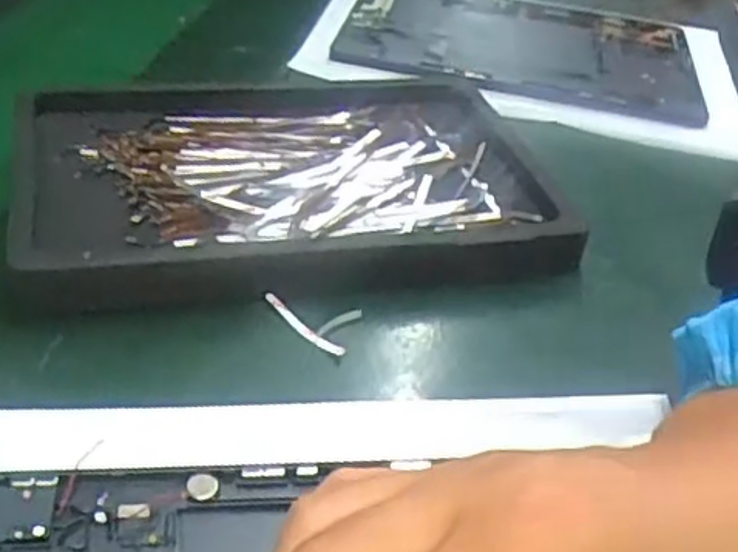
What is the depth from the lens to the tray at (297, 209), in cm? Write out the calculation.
Opposite edges: (7, 244), (583, 222)
True size parallel to the image plane ≈ 27.0 cm
Size in pixels = sqrt((583 - 7)^2 + (244 - 222)^2) = 576 px
Focal length ≈ 880 px
Depth = focal length * true size / size in pixels = 880 * 27.0 / 576 = 41.2 cm
